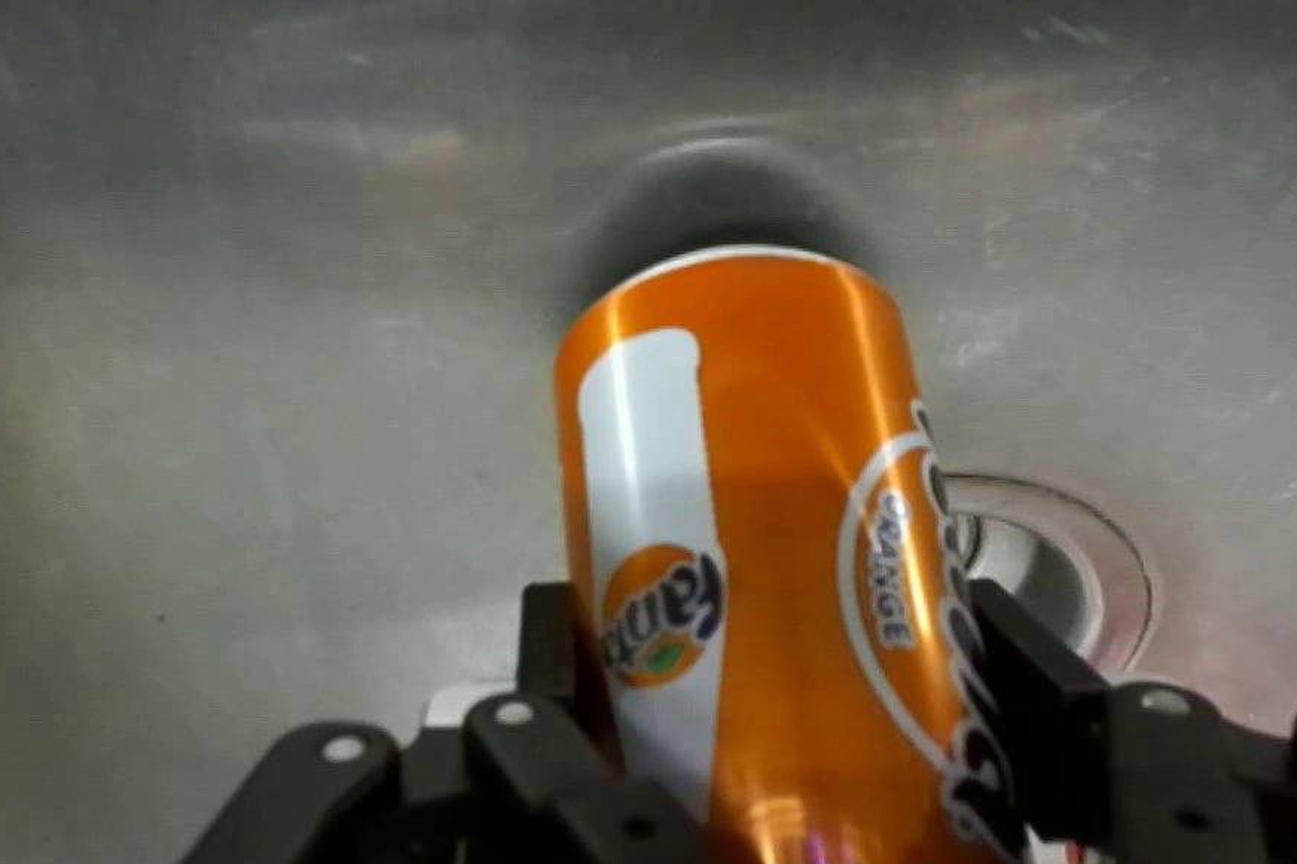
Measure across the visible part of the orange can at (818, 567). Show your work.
Real size ≈ 5.0 cm
Opposite edges: (583, 617), (947, 541)
Size in the image = √((947 − 583)² + (617 − 541)²) = 372 px
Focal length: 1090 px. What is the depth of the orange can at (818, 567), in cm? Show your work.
Depth = focal length × real size / size in the image = 1090 × 5.0 / 372 = 14.7 cm
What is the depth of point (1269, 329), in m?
0.19
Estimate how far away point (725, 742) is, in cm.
13.2
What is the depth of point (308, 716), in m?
0.25
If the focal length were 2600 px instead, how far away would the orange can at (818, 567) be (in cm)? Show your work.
Depth = focal length × real size / size in the image = 2600 × 5.0 / 372 = 34.9 cm
